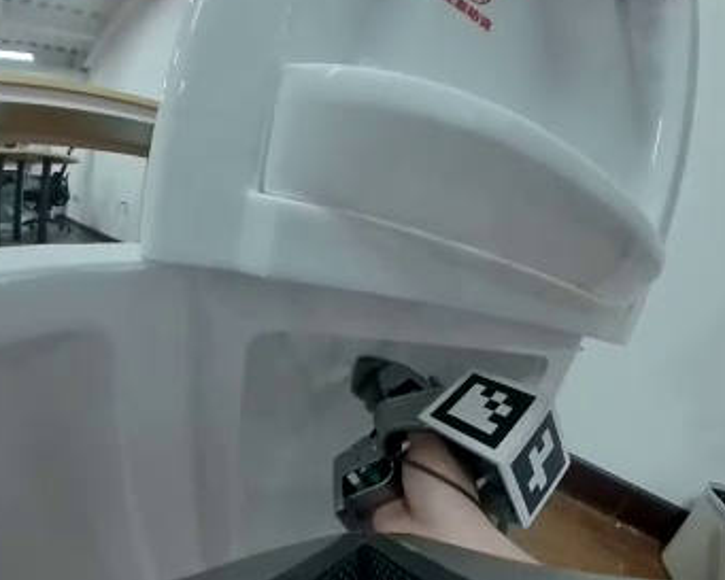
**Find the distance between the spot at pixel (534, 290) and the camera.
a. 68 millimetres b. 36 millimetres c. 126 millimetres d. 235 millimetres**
c.

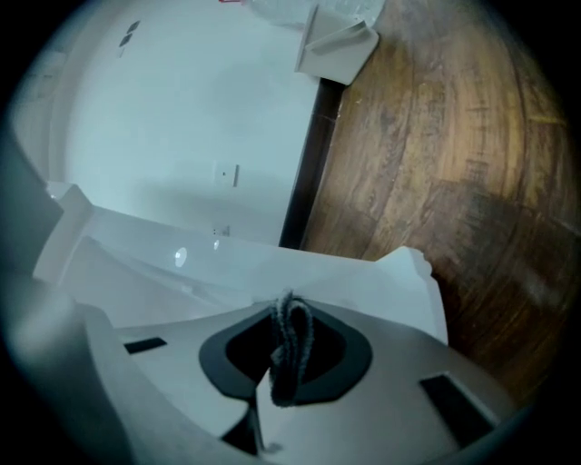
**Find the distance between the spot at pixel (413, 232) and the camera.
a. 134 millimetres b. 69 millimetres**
a.

